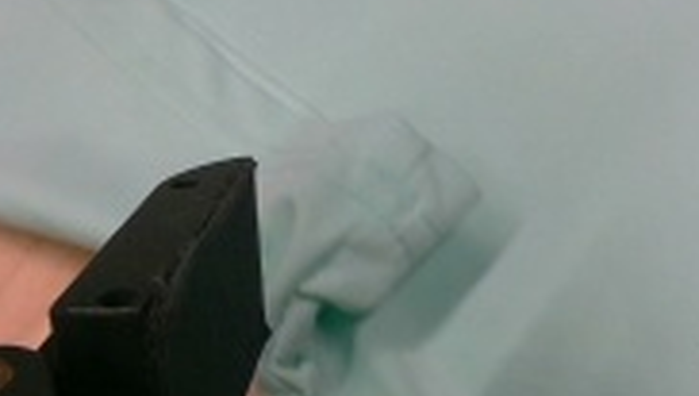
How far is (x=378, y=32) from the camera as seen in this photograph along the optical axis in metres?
0.187

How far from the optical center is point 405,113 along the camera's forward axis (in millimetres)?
176

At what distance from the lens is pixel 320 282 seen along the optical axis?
0.154 metres

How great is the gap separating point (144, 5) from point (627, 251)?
121 mm

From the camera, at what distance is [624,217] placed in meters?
0.159

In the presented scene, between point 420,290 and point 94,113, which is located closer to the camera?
point 420,290

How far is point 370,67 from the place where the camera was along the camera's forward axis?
182mm

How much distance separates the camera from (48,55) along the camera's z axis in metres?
0.192

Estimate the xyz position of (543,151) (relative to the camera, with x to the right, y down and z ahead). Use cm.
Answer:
(4.0, -0.9, 16.8)

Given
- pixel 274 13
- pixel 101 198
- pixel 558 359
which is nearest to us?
pixel 558 359

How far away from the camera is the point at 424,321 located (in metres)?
0.152

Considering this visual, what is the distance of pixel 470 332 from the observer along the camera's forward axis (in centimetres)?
15.0

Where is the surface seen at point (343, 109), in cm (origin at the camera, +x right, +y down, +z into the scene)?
(-0.1, -1.9, 17.7)

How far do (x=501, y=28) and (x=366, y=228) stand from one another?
0.060m

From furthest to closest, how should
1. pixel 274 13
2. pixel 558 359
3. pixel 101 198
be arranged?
pixel 274 13
pixel 101 198
pixel 558 359

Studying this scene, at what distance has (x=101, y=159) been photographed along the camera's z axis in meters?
0.176

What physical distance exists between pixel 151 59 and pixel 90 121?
1.9 cm

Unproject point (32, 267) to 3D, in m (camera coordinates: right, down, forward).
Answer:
(-0.060, 0.013, 0.166)

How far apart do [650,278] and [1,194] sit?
0.423ft

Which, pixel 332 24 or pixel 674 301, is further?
pixel 332 24

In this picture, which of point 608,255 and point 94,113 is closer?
point 608,255

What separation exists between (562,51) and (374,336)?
77mm

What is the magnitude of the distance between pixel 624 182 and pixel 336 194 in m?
0.058
